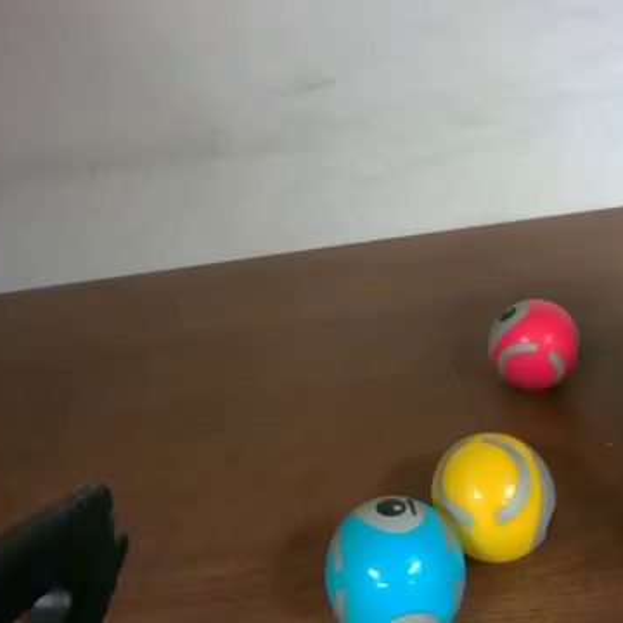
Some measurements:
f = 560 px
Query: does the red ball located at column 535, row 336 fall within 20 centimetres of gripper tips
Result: Nope
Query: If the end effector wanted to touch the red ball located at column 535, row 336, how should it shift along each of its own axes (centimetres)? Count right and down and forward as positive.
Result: 8.8, 9.5, 23.7
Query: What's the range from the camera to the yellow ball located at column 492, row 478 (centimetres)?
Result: 25.0
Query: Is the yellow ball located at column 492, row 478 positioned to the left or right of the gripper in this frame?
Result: right
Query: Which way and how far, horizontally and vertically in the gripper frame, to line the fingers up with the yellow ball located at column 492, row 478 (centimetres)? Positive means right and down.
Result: 4.4, 10.4
